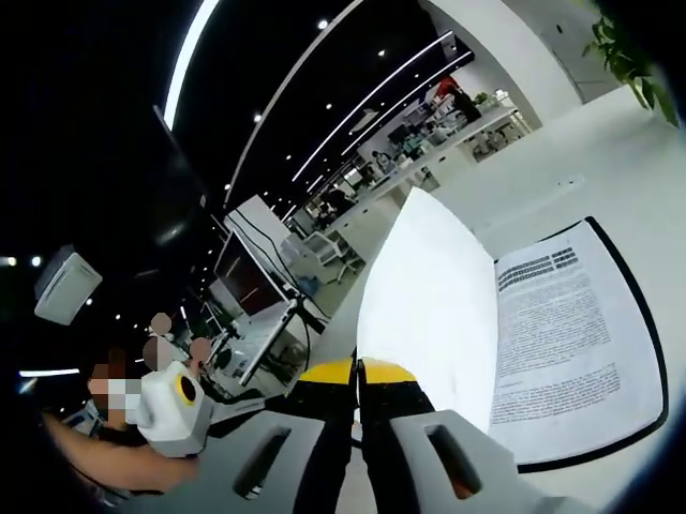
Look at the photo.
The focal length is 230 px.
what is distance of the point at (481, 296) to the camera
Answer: 23.6 cm.
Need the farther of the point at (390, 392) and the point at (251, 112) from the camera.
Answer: The point at (251, 112).
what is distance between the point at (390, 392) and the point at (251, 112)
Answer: 358.2 cm.
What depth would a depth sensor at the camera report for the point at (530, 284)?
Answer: 22.9 cm.
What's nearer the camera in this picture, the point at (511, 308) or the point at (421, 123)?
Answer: The point at (511, 308).
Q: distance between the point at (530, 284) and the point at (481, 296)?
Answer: 8.1 cm.
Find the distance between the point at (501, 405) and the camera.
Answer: 14.9 cm.
